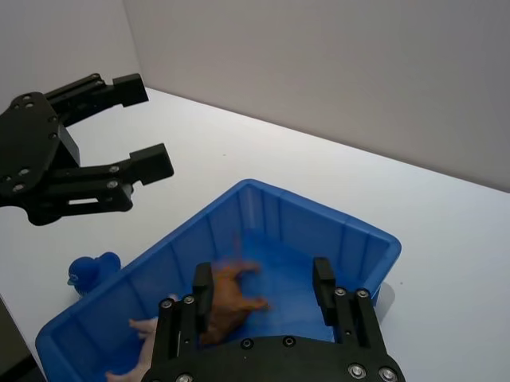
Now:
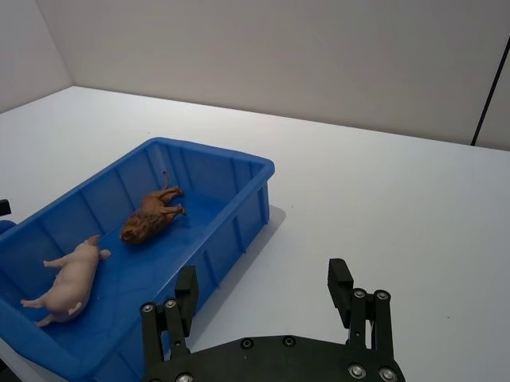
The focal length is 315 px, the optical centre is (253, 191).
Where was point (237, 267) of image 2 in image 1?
hidden
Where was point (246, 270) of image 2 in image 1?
hidden
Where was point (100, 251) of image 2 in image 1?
hidden
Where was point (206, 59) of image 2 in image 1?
[296, 81]
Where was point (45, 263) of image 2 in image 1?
[131, 322]
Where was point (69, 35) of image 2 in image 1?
[149, 38]
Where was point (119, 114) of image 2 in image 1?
[192, 127]
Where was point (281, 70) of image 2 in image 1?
[384, 105]
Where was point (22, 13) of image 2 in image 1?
[108, 14]
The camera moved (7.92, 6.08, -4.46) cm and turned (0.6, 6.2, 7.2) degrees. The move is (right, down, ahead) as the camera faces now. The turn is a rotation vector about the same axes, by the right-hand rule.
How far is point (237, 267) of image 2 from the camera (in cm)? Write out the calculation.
Match in image 1: hidden, so can't triangulate
Depth: about 30.9 cm
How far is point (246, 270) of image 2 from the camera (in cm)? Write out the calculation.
Match in image 1: hidden, so can't triangulate
Depth: about 30.5 cm
